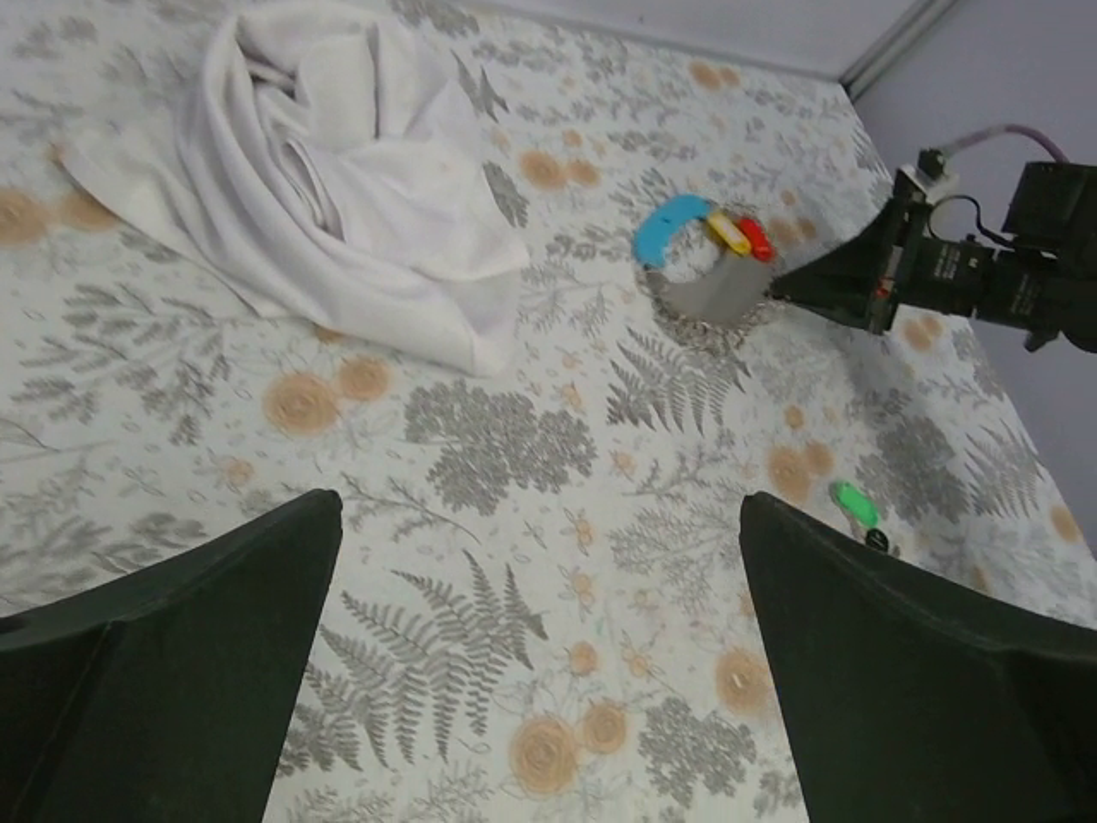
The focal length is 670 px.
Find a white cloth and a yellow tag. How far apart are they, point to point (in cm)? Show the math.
White cloth: at (314, 170), depth ≈ 36.1 cm
Yellow tag: at (717, 218), depth ≈ 59.1 cm
Difference in the image plane ≈ 27.9 cm
Depth difference = 59.1 - 36.1 = 23.0 cm
Straight-line distance = sqrt(difference in the image plane^2 + depth difference^2) = sqrt(27.9^2 + 23.0^2) = 36.2 cm
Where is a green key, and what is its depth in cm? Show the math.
Pixel: (847, 496)
Opposite edges: (833, 484), (877, 522)
Apparent span = sqrt((877 - 833)^2 + (522 - 484)^2) = 58 px
True span ≈ 4.9 cm
Distance = focal length * true span / apparent span = 670 * 4.9 / 58 = 56.6 cm
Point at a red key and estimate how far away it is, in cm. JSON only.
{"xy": [751, 230], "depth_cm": 60.3}
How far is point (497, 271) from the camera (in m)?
0.464
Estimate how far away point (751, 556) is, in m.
0.143
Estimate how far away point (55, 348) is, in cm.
33.4
